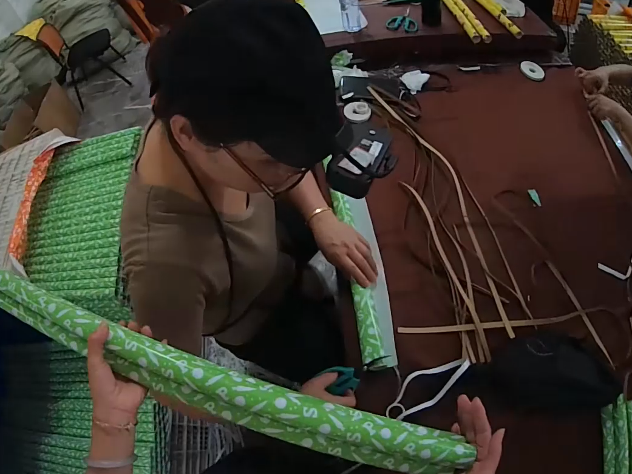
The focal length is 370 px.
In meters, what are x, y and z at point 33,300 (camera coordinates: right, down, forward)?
(-0.366, 0.083, 0.381)

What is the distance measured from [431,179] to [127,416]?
749mm

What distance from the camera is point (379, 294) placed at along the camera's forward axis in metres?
0.693

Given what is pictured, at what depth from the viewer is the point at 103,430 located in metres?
0.324

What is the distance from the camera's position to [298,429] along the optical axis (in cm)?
36.7

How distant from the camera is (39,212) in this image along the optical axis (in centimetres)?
97.7

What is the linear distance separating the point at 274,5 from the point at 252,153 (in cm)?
15.6

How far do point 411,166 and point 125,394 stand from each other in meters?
0.738

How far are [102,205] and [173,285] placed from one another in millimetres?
672

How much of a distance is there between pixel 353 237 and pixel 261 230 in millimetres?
181

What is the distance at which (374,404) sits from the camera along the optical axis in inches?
23.92

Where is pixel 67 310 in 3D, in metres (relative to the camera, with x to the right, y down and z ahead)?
(-0.309, 0.092, 0.386)

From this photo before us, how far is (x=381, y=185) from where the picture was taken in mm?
818

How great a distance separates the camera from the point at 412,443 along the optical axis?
35.3 centimetres

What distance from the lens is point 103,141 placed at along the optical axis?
3.606 ft

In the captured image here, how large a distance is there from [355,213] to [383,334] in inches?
10.21

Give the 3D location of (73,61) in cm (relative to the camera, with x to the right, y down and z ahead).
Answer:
(-183.7, -145.8, 225.8)

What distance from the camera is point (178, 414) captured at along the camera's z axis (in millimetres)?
1044
